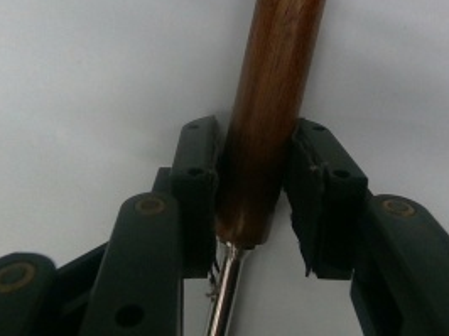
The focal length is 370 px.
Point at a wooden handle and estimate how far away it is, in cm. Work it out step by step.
Location: (279, 75)
Endpoints: (240, 78), (302, 92)
Apparent size = √((302 − 240)² + (92 − 78)²) = 64 px
Actual size ≈ 1.6 cm
Distance from the camera = focal length × actual size ÷ apparent size = 370 × 1.6 ÷ 64 = 9.2 cm
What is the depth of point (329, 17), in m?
0.111
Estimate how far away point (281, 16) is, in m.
0.086
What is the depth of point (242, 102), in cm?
9.1
